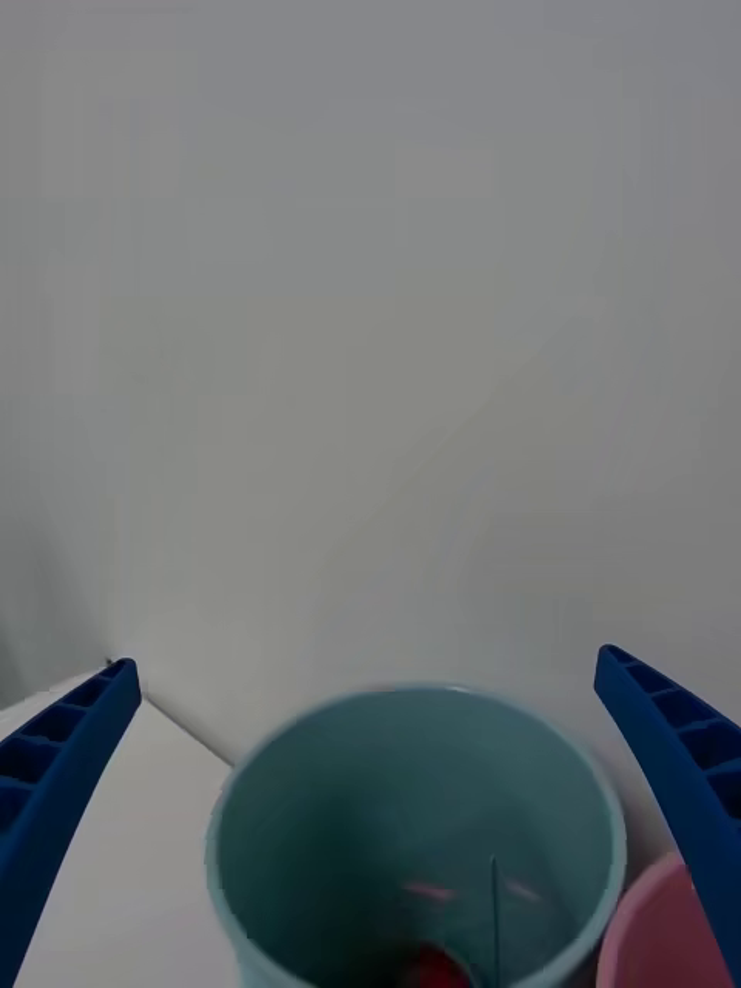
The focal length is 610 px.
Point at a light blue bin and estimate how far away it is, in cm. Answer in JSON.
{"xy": [338, 842], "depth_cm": 32.8}
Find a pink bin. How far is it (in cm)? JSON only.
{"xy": [663, 928], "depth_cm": 21.3}
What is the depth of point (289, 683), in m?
0.481
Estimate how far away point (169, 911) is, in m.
0.455
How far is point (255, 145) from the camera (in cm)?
34.6
